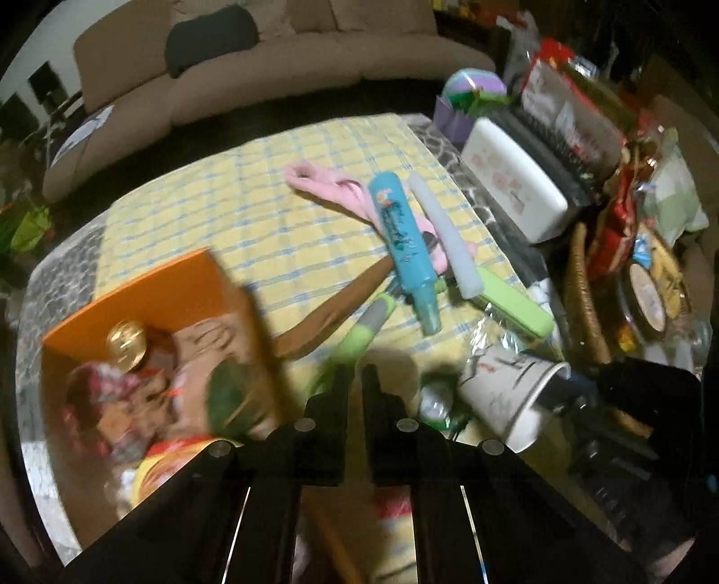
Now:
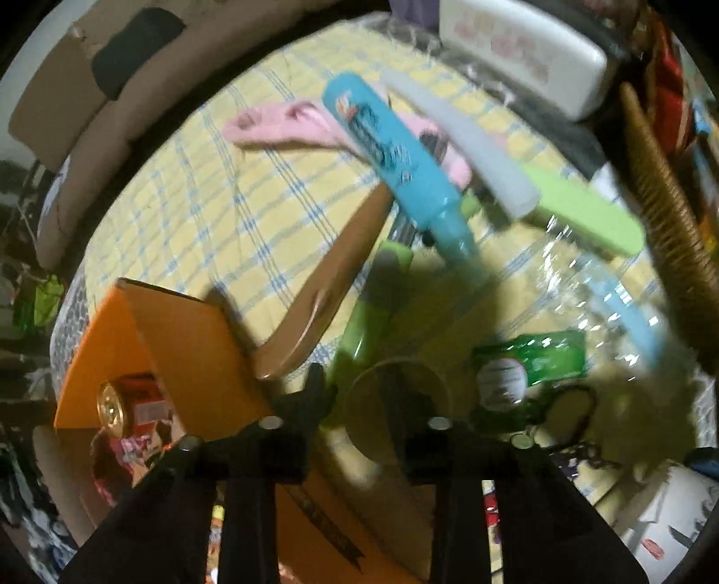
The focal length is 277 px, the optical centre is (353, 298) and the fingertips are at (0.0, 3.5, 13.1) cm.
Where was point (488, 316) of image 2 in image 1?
[435, 356]
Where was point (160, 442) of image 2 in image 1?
[160, 387]
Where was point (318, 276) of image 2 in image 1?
[332, 303]
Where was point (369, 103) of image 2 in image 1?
[400, 202]
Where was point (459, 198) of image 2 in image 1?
[436, 279]
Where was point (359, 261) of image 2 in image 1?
[360, 301]
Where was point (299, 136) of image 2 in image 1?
[342, 203]
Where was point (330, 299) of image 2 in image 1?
[336, 320]
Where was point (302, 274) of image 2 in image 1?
[320, 298]
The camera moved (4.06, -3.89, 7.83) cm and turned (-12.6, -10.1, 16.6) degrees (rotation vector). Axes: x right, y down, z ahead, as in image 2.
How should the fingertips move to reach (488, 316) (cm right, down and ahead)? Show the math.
In image 1: (435, 356)
Lens distortion: small
Corrected for the turn = (435, 356) rotated by (12.6, 10.1, -16.6) degrees = (495, 262)
Disparity in y = 262 - 316 = -54 px
Pixels from centre = 262 - 298 = -36 px
Depth = (focal length × move down - pixels from centre × move ahead) / disparity = (277 × (-3.89) - (-36) × 7.83) / (-54) = (-1077.53 - (-281.88)) / (-54) = -795.65 / (-54) = 14.7 cm
Right of the camera ≈ 7.8 cm
Down from the camera ≈ 1.0 cm
Offset = (right, down, depth) - fingertips = (7.8, 1.0, 14.7) - (0.0, 3.5, 13.1) = (7.8, -2.5, 1.6) cm
Is that point where the fingertips would close? no
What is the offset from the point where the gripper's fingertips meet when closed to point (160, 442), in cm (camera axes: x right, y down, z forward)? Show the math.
In image 1: (160, 387)
Lens distortion: too large to triangulate
Estimated depth ≈ 15.2 cm
Right of the camera ≈ -14.7 cm
Down from the camera ≈ 11.0 cm
Offset = (right, down, depth) - fingertips = (-14.7, 11.0, 15.2) - (0.0, 3.5, 13.1) = (-14.7, 7.5, 2.1) cm
Is that point where the fingertips would close? no
